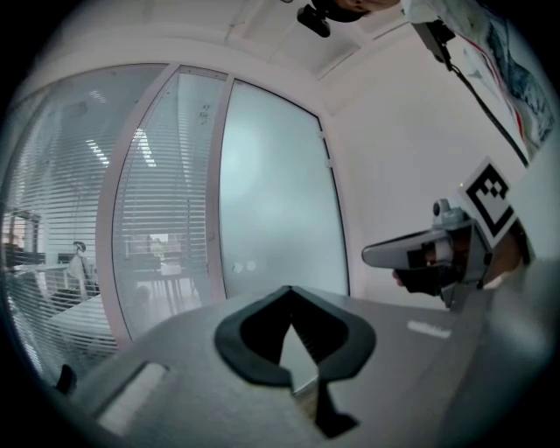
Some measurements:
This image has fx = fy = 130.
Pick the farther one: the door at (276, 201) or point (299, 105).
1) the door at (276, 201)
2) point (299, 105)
2)
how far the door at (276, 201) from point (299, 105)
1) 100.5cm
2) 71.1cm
1)
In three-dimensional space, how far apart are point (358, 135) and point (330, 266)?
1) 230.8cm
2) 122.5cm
2)
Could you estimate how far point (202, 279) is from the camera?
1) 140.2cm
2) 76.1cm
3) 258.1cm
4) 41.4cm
4)
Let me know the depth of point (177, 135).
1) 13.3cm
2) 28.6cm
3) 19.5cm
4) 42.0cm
4)
